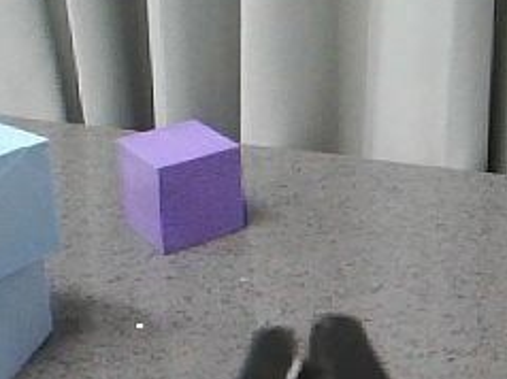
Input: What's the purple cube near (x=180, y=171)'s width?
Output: The true width of the purple cube near (x=180, y=171) is 7.6 cm.
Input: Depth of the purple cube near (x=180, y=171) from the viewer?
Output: The purple cube near (x=180, y=171) appears at a camera distance of 64.8 cm.
